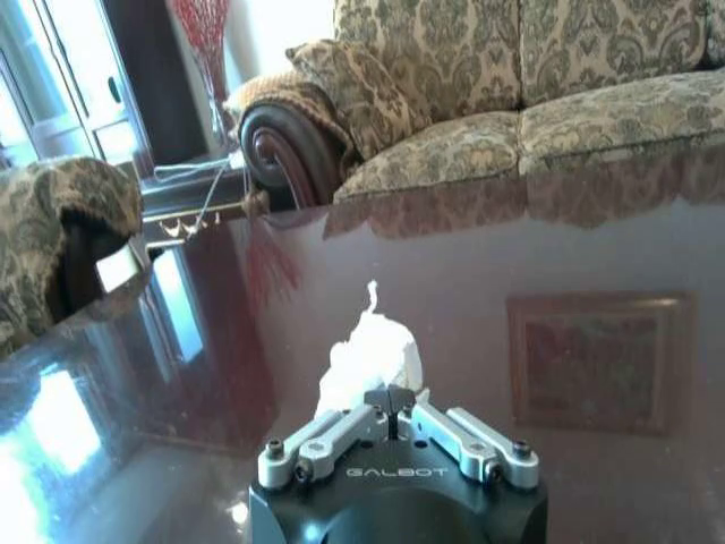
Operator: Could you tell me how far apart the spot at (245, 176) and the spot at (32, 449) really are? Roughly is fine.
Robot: Around 109 centimetres.
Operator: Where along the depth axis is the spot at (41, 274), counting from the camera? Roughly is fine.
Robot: Around 83 centimetres.
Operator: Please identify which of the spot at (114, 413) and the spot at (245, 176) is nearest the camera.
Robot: The spot at (114, 413).
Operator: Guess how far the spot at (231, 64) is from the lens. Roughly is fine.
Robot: Around 215 centimetres.
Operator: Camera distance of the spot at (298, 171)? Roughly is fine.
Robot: Around 116 centimetres.
